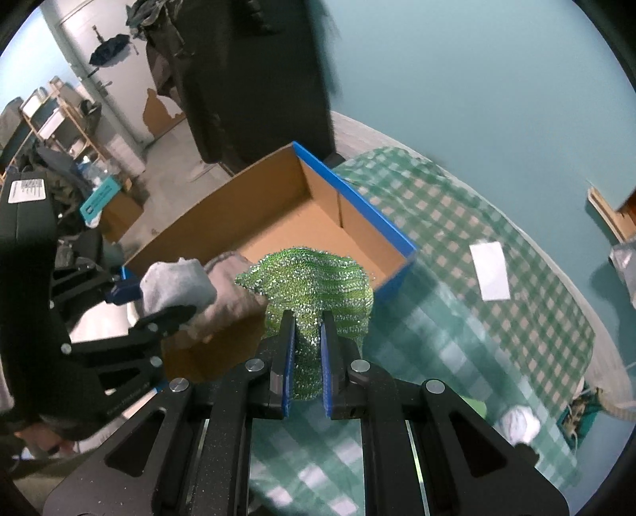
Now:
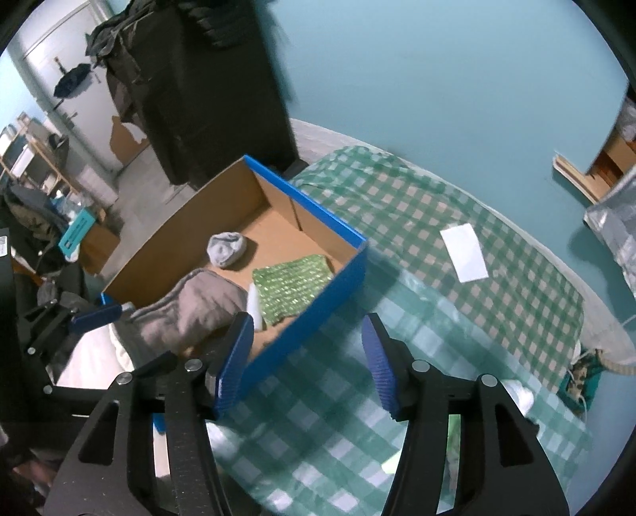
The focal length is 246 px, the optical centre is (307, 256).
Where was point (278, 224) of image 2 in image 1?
[317, 217]
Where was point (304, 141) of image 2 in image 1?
[342, 135]
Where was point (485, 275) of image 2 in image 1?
[507, 296]
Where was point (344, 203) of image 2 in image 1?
[378, 203]
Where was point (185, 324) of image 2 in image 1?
[211, 309]
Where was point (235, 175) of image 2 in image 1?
[281, 160]
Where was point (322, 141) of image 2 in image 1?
[361, 137]
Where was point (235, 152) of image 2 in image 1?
[269, 138]
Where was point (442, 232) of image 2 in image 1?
[471, 247]
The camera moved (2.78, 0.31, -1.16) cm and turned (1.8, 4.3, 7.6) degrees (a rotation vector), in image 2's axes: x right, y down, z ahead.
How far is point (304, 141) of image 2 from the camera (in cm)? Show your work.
Match in image 1: (342, 135)
Lens distortion: too large to triangulate
Estimated depth ≈ 106.8 cm
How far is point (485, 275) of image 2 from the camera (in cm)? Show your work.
Match in image 1: (507, 296)
Lens distortion: too large to triangulate
Estimated depth ≈ 58.8 cm
